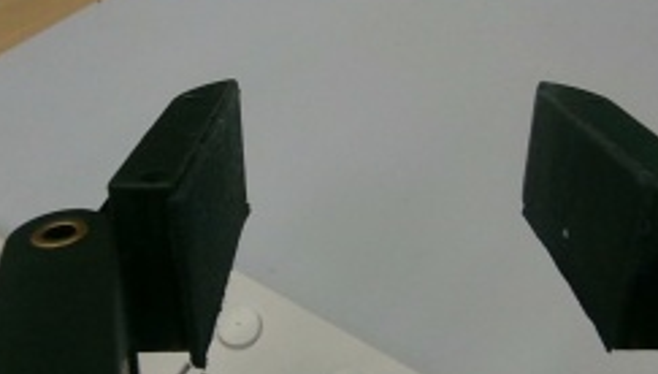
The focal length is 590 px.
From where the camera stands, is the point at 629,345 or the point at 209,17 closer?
the point at 629,345

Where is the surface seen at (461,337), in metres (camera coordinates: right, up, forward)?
(0.051, -0.057, 0.227)

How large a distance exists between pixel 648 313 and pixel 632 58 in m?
0.274

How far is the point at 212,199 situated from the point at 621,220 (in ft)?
0.195

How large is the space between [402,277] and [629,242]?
166mm

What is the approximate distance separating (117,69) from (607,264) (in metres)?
0.292

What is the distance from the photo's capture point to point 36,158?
0.286 metres

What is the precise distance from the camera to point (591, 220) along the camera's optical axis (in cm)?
8.8

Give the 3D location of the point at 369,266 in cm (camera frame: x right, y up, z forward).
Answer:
(1.7, -3.3, 24.5)

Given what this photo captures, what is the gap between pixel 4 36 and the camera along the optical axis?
355 millimetres

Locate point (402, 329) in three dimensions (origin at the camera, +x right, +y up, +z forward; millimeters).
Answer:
(28, -55, 230)

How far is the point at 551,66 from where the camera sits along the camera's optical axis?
1.019 ft

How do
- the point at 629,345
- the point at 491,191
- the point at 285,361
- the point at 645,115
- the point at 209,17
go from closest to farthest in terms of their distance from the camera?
1. the point at 629,345
2. the point at 285,361
3. the point at 491,191
4. the point at 645,115
5. the point at 209,17

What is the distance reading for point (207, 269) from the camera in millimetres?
90

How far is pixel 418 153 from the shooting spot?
27.9 centimetres

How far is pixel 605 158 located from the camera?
0.275ft

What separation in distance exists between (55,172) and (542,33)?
10.49 inches

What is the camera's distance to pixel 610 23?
0.329 metres

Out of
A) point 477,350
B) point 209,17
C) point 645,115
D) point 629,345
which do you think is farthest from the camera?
point 209,17

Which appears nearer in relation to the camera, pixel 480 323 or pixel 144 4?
pixel 480 323

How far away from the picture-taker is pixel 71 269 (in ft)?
0.231

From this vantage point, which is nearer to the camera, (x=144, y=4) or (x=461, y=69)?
(x=461, y=69)

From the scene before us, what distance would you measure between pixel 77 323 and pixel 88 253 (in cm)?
1.3
